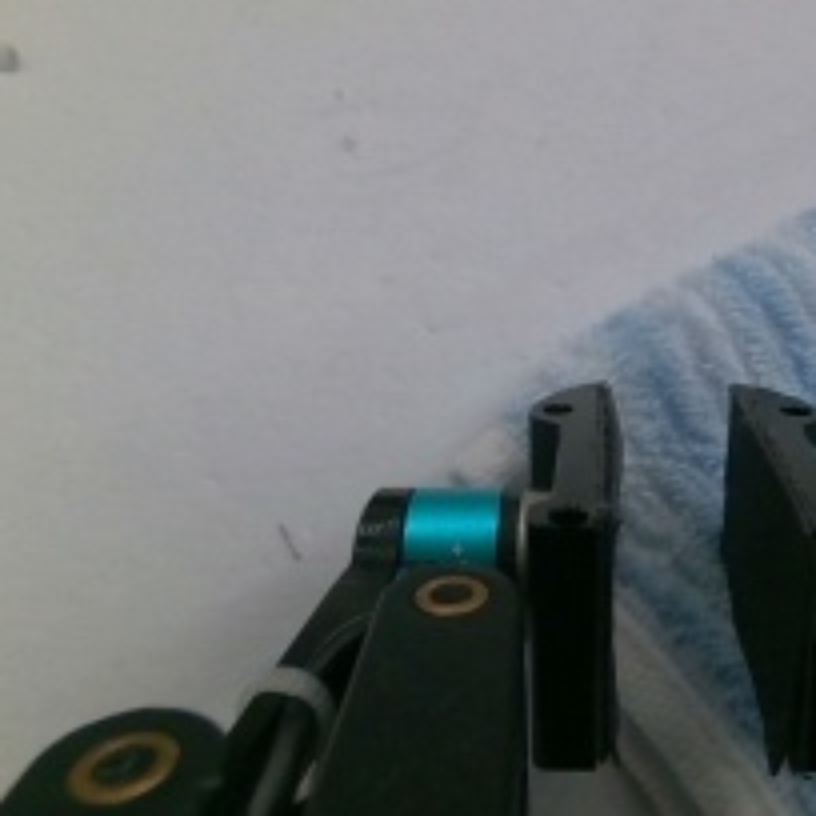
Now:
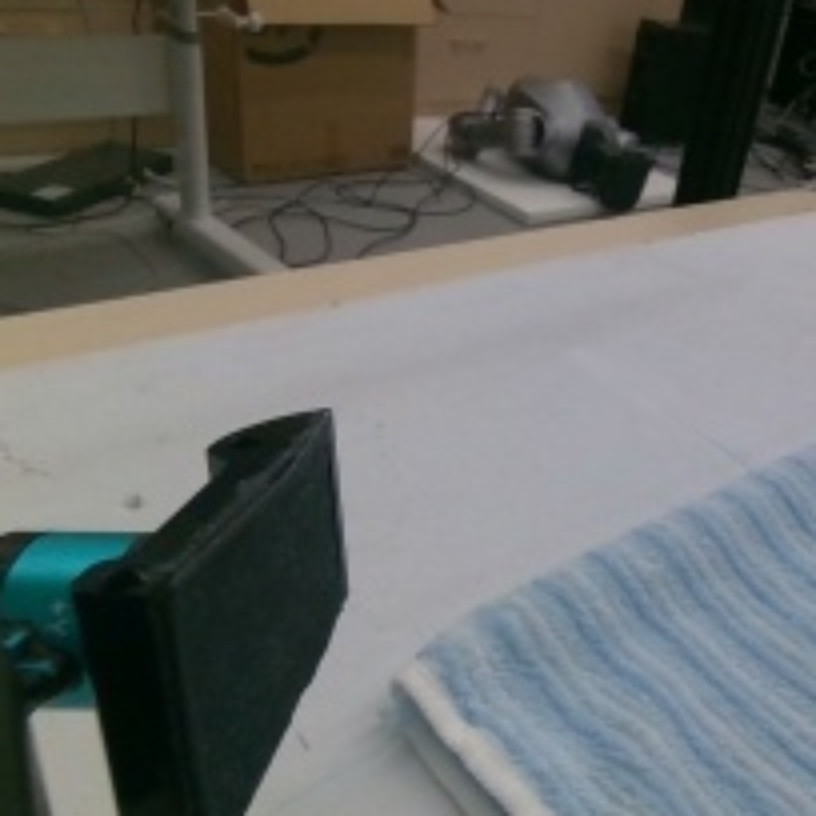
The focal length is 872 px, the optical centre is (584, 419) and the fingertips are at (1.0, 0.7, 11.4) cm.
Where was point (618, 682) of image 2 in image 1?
out of view
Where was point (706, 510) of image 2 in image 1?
out of view
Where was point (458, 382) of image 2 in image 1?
out of view
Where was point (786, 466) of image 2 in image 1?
out of view
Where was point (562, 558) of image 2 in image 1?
[772, 216]
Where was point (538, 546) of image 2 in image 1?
[722, 182]
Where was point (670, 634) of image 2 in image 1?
out of view
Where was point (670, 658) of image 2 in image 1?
out of view
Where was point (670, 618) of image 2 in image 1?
out of view
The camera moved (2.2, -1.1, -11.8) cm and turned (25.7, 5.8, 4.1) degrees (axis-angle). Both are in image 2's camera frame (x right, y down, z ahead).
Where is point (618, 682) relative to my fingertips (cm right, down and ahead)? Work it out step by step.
Same point in image 1: out of view, so can't triangulate
Depth by eye ≈ 22.7 cm
Right of the camera = (x - centre x) × depth / focal length = (618 - 584) × 22.7 / 872 = 0.9 cm
Down from the camera = (y - centre y) × depth / focal length = (682 - 419) × 22.7 / 872 = 6.8 cm
Offset = (right, down, depth) - fingertips = (0.9, 6.8, 22.7) - (1.0, 0.7, 11.4) = (-0.1, 6.1, 11.3) cm
Is that point where the fingertips would close? no
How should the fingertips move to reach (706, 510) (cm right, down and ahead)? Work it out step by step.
Same point in image 1: out of view, so can't triangulate
Depth by eye ≈ 28.5 cm
Right of the camera = (x - centre x) × depth / focal length = (706 - 584) × 28.5 / 872 = 4.0 cm
Down from the camera = (y - centre y) × depth / focal length = (510 - 419) × 28.5 / 872 = 3.0 cm
Offset = (right, down, depth) - fingertips = (4.0, 3.0, 28.5) - (1.0, 0.7, 11.4) = (3.0, 2.3, 17.1) cm
Is that point where the fingertips would close? no
